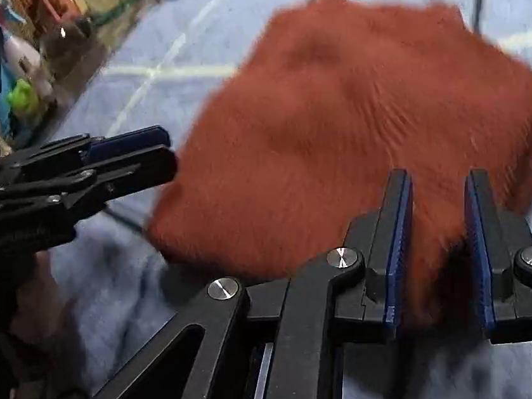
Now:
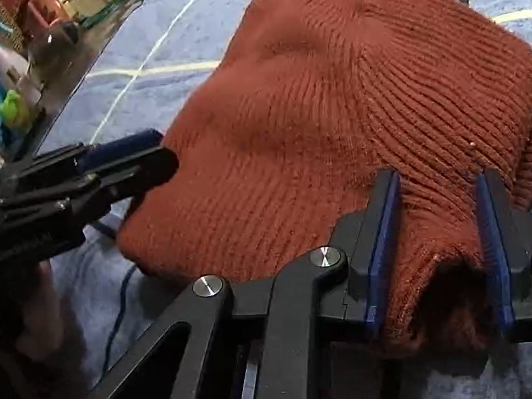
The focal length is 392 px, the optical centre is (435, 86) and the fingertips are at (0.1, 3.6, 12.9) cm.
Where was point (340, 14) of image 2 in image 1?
[358, 31]
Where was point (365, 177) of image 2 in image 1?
[382, 181]
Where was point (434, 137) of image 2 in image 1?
[445, 146]
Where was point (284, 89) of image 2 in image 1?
[305, 96]
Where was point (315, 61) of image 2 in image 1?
[334, 72]
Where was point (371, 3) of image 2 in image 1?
[387, 22]
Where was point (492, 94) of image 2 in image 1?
[496, 109]
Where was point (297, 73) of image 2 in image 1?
[317, 82]
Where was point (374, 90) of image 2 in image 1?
[390, 102]
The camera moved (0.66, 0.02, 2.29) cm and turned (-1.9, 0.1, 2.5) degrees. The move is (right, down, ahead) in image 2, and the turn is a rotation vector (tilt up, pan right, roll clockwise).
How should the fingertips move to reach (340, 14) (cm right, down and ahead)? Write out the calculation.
Match in image 1: (358, 31)
Lens distortion: too large to triangulate
Depth ≈ 20.5 cm
Right of the camera ≈ -5.2 cm
Down from the camera ≈ -3.9 cm
Offset = (right, down, depth) − fingertips = (-5.2, -3.9, 20.5) − (0.1, 3.6, 12.9) = (-5.3, -7.5, 7.6) cm
If I closed now, would that point be between the fingertips? no
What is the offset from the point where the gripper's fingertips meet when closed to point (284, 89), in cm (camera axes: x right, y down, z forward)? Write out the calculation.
Match in image 1: (305, 96)
Lens distortion: too large to triangulate
Depth ≈ 16.8 cm
Right of the camera ≈ -6.9 cm
Down from the camera ≈ 0.1 cm
Offset = (right, down, depth) − fingertips = (-6.9, 0.1, 16.8) − (0.1, 3.6, 12.9) = (-7.0, -3.5, 3.9) cm
If I closed now, would that point be between the fingertips? no
